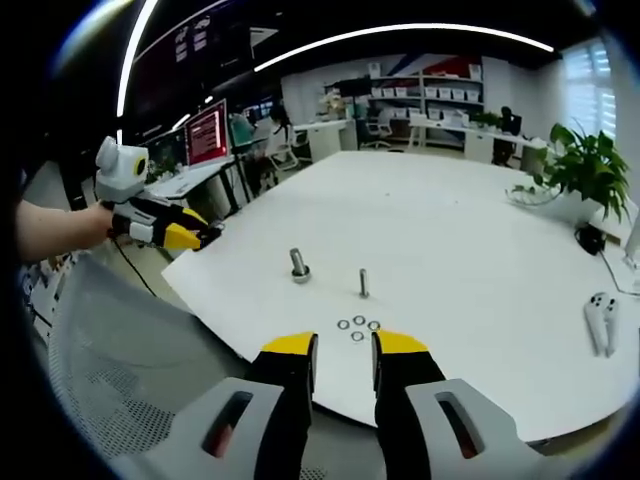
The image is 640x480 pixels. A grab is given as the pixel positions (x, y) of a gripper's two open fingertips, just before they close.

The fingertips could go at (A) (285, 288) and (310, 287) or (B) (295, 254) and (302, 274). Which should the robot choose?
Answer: B

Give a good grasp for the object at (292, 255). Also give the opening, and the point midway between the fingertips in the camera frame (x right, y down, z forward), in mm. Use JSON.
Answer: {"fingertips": [[282, 264], [315, 261]], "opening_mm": 63, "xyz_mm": [-67, 43, 384]}

